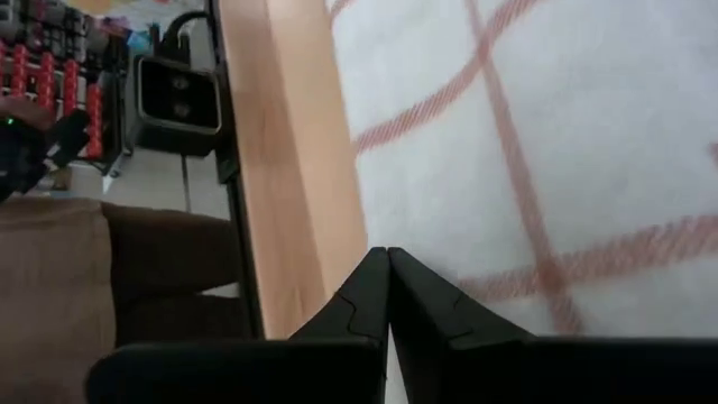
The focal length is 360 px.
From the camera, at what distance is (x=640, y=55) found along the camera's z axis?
75 millimetres

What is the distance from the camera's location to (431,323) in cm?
6.4

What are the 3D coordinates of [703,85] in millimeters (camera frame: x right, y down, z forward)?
(66, -22, 68)

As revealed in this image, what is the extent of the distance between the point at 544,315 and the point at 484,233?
0.024 meters

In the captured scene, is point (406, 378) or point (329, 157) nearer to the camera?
point (406, 378)

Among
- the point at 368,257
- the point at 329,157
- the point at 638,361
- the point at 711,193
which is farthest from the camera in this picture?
the point at 329,157

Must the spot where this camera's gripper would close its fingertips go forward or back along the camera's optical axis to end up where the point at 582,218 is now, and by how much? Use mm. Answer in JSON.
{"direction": "back", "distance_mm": 28}

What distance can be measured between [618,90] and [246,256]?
15.6 centimetres

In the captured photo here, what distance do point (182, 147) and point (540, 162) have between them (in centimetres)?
18.5

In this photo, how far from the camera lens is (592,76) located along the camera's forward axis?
0.080 m

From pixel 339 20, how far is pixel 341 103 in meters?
0.031

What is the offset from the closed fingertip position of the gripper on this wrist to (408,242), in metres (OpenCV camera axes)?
(0.005, -0.007, 0.001)

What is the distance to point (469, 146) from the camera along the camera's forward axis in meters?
0.100

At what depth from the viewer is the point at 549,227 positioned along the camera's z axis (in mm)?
86

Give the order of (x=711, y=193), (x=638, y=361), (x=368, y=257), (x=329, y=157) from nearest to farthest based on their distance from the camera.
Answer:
(x=638, y=361) < (x=711, y=193) < (x=368, y=257) < (x=329, y=157)

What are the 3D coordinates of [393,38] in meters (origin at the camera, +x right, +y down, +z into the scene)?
(0.012, -0.053, 0.118)

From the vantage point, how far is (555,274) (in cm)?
8.4

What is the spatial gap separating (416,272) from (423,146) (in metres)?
0.041

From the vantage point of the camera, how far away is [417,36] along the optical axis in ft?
0.365

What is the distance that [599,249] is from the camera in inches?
3.09

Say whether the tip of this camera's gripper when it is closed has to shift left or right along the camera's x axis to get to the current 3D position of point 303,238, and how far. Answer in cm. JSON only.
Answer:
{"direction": "left", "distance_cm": 3.2}

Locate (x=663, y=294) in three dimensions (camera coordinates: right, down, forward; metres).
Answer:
(0.060, 0.018, 0.071)

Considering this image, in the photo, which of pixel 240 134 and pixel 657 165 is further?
pixel 240 134

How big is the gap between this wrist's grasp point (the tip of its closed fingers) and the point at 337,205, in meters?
0.035

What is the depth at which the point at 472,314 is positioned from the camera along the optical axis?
2.56 inches

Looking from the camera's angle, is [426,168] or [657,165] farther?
[426,168]
